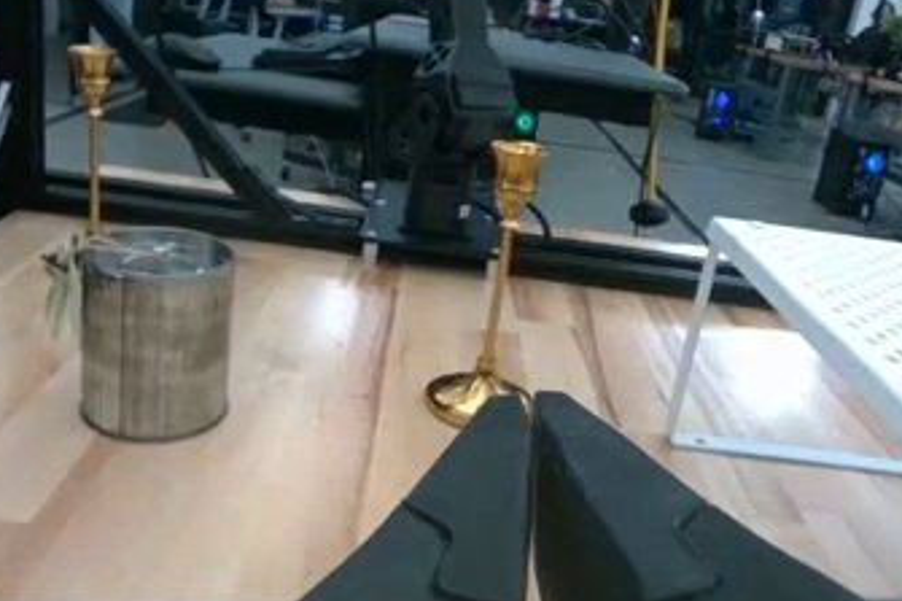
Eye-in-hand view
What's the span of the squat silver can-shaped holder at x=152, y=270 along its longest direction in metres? 0.107 m
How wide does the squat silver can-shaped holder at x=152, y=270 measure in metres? 0.072 m
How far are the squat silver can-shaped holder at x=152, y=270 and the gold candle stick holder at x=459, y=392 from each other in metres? 0.197 m
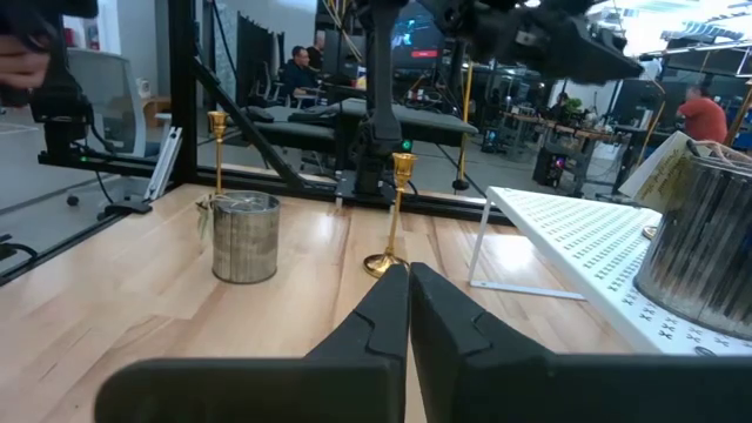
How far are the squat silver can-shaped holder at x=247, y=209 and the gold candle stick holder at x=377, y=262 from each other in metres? 0.193 m
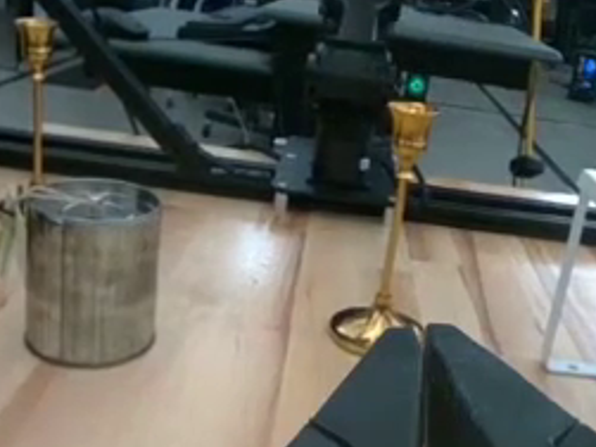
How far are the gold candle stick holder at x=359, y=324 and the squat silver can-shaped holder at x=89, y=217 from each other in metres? 0.197 m
